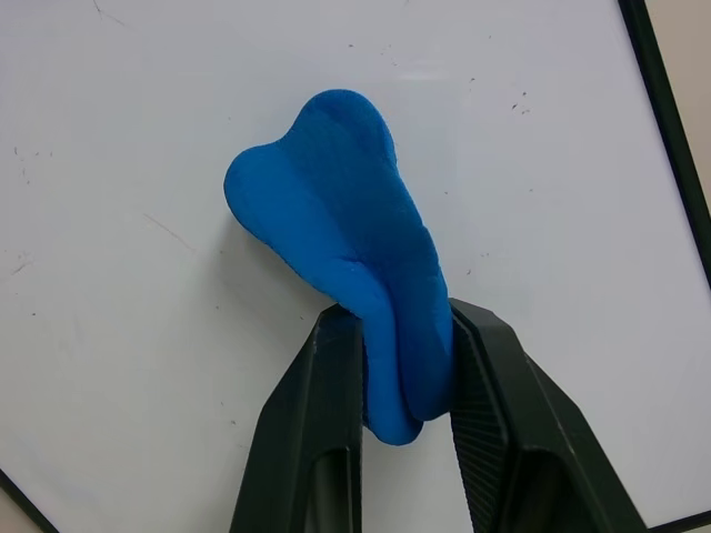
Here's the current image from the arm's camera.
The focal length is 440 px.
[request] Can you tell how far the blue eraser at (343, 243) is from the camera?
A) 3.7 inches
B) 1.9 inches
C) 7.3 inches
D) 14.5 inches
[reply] A)
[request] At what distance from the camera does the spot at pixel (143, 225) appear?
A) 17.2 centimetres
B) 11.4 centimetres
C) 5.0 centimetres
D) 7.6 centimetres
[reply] B)
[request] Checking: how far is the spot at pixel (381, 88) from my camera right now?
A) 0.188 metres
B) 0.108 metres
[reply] B)
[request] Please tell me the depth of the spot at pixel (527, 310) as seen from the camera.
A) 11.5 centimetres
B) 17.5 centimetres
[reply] A)
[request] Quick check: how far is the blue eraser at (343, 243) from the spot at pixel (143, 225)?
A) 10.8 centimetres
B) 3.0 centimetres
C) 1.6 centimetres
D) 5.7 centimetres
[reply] D)
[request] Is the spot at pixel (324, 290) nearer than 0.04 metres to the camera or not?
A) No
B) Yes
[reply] A)
